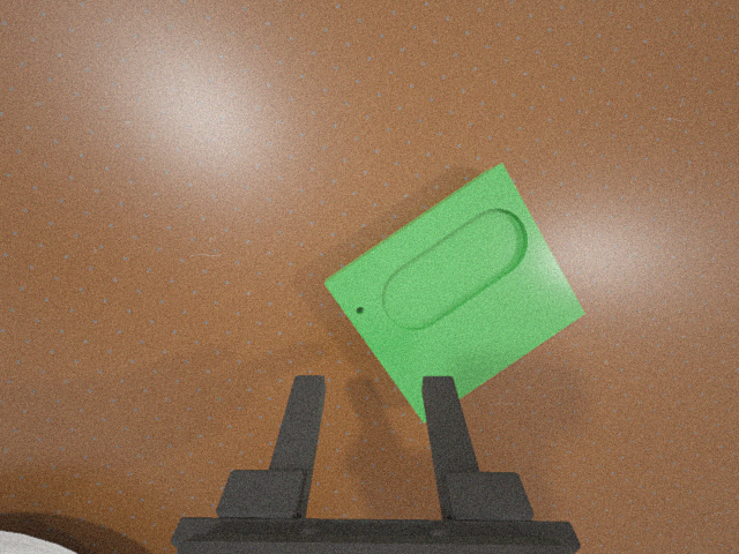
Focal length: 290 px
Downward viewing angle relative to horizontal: 81 deg
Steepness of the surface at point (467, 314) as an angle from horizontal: 0 deg
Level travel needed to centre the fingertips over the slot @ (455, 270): 6.8 cm
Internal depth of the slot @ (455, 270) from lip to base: 0.4 cm
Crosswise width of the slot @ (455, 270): 3.8 cm
